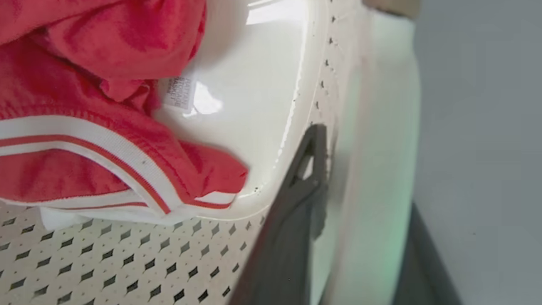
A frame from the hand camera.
I'd like to know which is nearer the camera: point (517, 280) or point (50, 166).
point (50, 166)
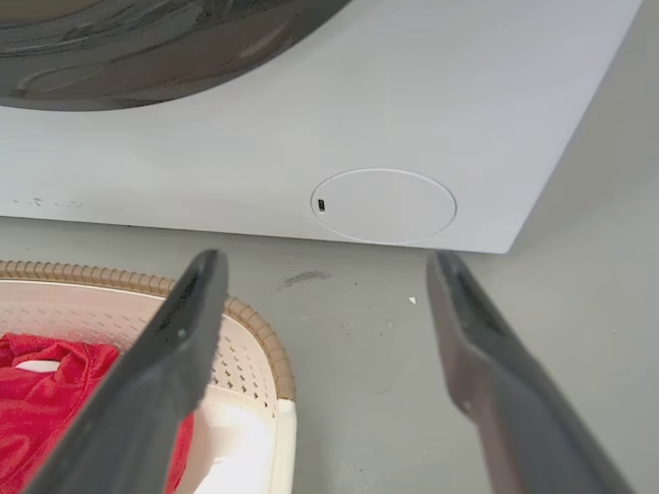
I'd like to know which is nearer the camera: point (124, 405) or point (212, 43).
point (124, 405)
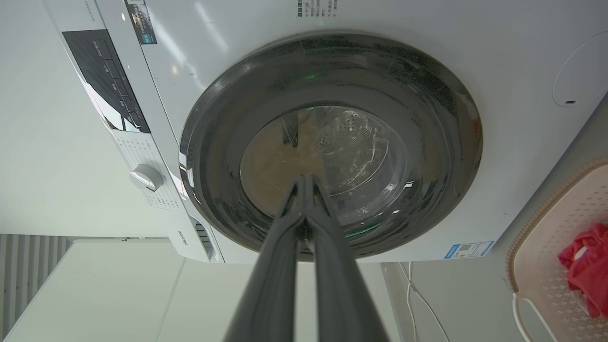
I'd like to know which is nearer the camera: point (423, 313) or point (251, 81).
point (251, 81)
